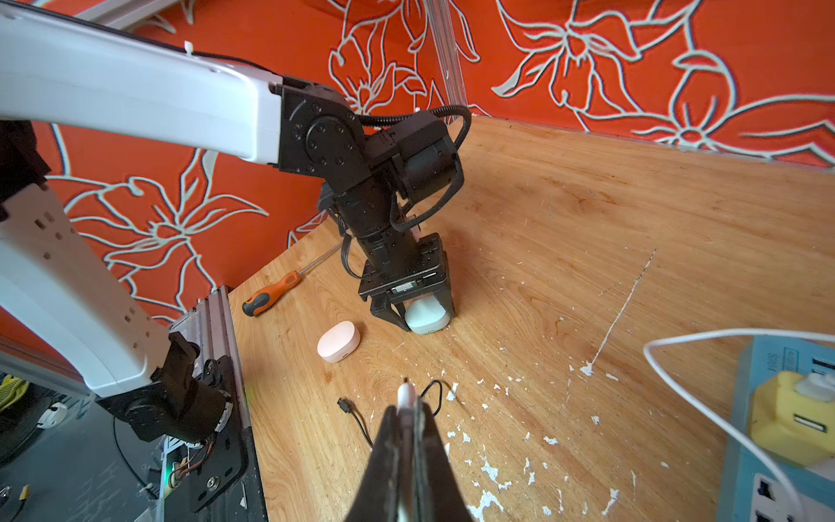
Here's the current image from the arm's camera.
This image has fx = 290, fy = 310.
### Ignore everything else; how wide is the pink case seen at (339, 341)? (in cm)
4.3 centimetres

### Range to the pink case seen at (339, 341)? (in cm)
40.6 centimetres

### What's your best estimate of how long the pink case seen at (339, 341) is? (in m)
0.062 metres

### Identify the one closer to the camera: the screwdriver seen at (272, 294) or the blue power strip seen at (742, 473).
the blue power strip

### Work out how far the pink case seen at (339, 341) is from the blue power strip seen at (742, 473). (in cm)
38.7 centimetres

